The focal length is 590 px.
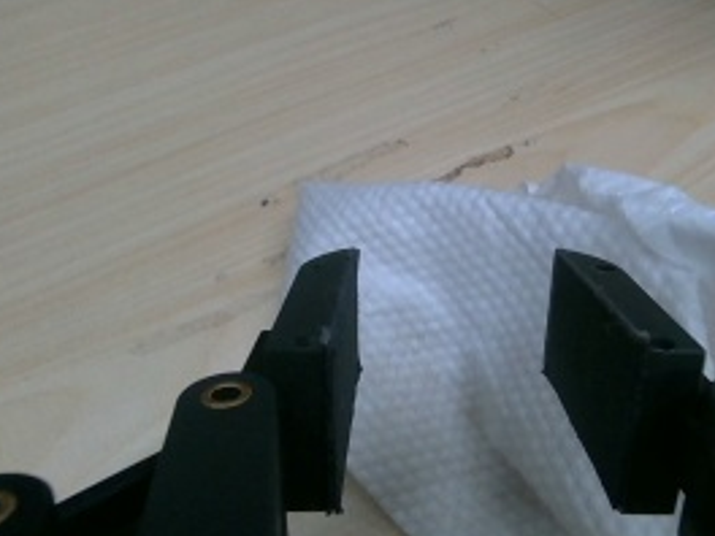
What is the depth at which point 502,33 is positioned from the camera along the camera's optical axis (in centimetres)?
24.5

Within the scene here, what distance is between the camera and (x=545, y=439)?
0.109 metres

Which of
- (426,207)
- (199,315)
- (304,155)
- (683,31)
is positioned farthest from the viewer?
(683,31)

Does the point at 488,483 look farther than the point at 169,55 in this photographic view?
No

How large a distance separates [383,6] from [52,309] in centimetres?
18.7

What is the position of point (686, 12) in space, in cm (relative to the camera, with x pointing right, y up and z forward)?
(14.4, 11.2, 24.4)

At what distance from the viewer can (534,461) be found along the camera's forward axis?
11.0 cm

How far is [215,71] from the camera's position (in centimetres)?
24.9

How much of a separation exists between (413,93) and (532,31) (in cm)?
6.5

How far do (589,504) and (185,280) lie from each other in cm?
13.2

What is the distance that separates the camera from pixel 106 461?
0.153 meters

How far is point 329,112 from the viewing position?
226 mm

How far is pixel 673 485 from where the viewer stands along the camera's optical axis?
2.88 inches

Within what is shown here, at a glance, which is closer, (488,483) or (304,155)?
(488,483)

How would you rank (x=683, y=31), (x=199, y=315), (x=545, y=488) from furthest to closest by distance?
(x=683, y=31), (x=199, y=315), (x=545, y=488)

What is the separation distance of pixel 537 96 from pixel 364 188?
0.093 meters

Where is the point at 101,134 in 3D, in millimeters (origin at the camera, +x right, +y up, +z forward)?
(-98, 52, 232)

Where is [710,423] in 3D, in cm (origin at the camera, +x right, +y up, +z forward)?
(4.0, -1.8, 6.4)

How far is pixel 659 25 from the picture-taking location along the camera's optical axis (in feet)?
0.785

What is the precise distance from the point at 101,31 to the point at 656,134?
24.4cm

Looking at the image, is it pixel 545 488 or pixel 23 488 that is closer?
pixel 23 488

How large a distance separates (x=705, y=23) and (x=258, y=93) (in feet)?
0.627

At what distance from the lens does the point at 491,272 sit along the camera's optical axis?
13.3cm
